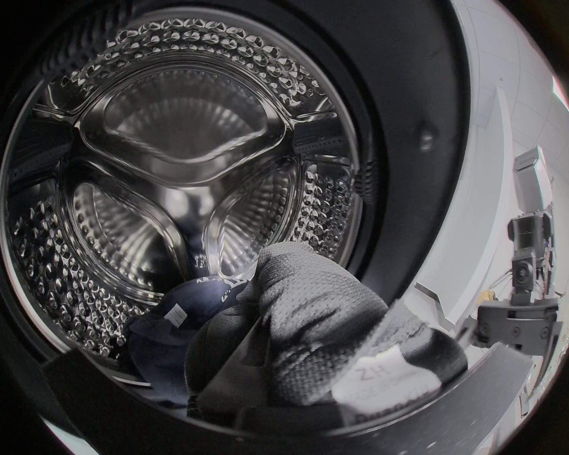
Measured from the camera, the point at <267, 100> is 24.4 centimetres away.
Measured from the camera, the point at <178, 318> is 19.8 centimetres away.
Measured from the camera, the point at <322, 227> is 32.9 centimetres away.
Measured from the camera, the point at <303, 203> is 36.3 centimetres away.
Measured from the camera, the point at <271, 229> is 40.9 centimetres away.
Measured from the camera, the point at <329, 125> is 20.8 centimetres away.
